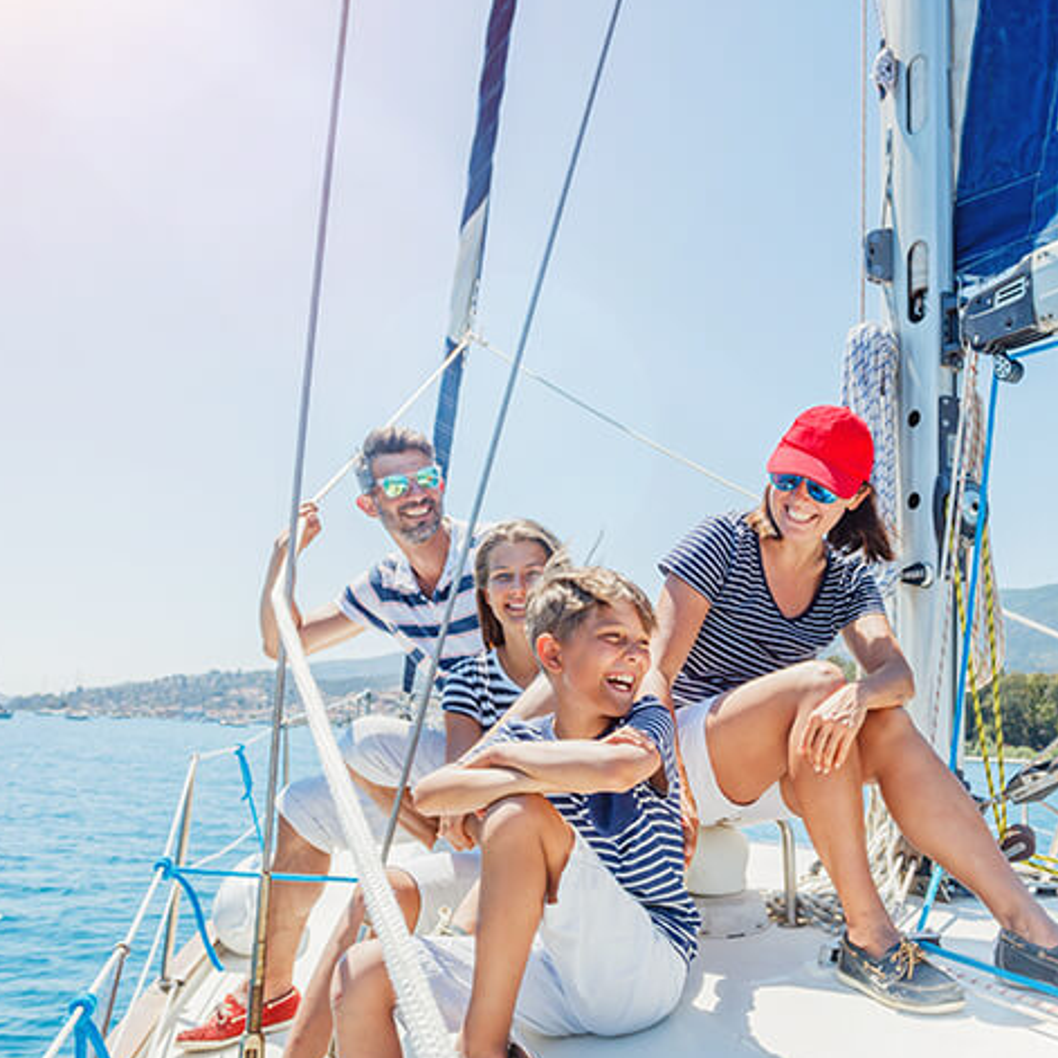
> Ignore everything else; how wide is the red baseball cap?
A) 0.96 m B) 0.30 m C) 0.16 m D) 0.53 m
C
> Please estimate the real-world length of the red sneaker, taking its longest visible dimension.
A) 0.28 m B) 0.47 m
A
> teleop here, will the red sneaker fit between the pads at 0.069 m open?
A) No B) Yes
A
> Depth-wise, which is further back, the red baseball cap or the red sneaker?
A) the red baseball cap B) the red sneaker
B
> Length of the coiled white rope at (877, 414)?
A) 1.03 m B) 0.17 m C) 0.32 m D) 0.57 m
D
